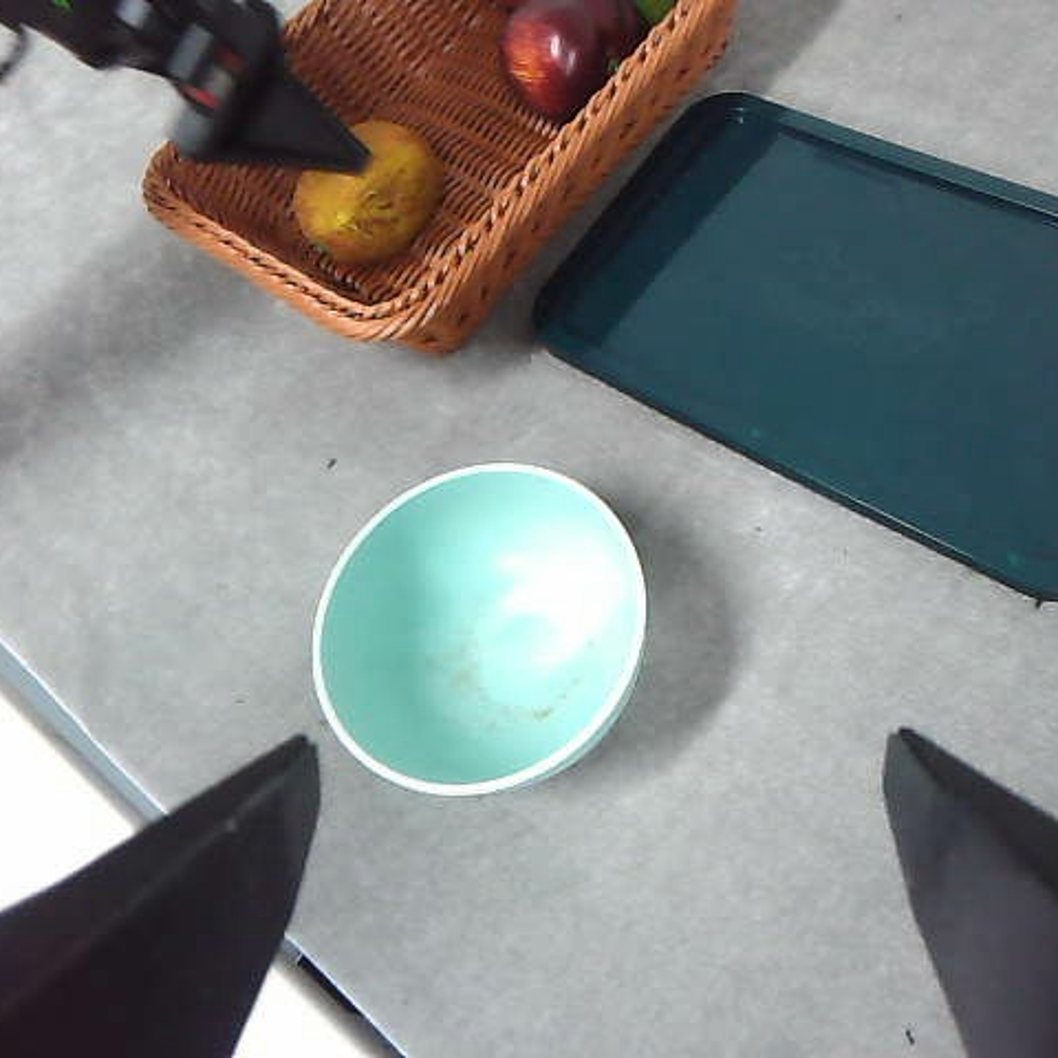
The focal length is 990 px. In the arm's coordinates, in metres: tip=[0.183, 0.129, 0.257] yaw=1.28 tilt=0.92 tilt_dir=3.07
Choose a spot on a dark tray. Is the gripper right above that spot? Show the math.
Dark tray: pixel (915, 331)
Where the gripper would land: (794, 972)
Error right in the image ≈ 0.071 m
Error up in the image ≈ 0.240 m
Image right, in the arm's axes = (cos(yaw), sin(yaw)) = (cos(1.28), sin(1.28)) = (0.287, 0.958)
Image up, in the arm's axes = (-sin(yaw), cos(yaw)) = (-0.958, 0.287)
Move = error right × image right + error up × image up = 0.071 × (0.287, 0.958) + 0.240 × (-0.958, 0.287) = (-0.210, 0.137) m
New position = tip + move = (0.183, 0.129) + (-0.210, 0.137) = (-0.027, 0.266) m
Length of the move = √((-0.210)² + 0.137²) = 0.251 m
Lined up (within 0.02 m)? 0.251 ≥ 0.02, so no
